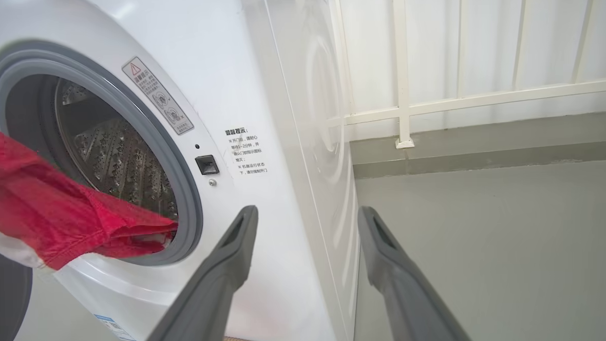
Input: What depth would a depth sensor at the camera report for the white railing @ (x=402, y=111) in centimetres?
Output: The distance between the lens and the white railing @ (x=402, y=111) is 98.3 centimeters.
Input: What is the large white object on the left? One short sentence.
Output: It is a front-loading washing machine.
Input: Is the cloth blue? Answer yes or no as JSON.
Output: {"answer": "no"}
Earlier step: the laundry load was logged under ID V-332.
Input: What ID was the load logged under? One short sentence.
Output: The load was logged under ID V-332.
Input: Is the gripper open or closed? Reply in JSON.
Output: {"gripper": "open"}
